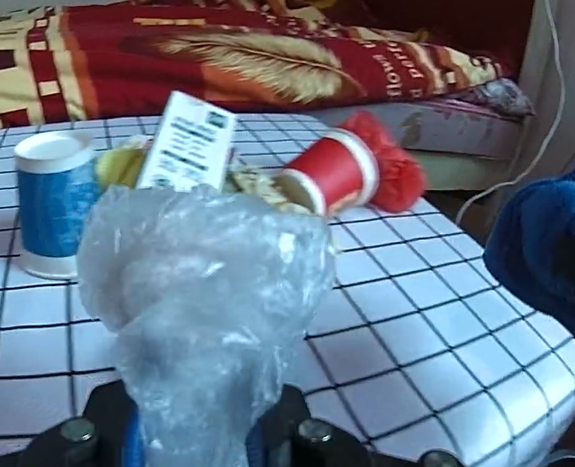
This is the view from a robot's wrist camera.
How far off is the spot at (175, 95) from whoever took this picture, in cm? about 29.4 cm
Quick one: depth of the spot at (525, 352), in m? about 0.265 m
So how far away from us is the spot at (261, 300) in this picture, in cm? about 9.8 cm
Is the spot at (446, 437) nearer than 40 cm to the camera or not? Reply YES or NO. YES
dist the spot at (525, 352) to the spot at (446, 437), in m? about 0.113 m
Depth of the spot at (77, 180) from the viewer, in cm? about 23.0 cm
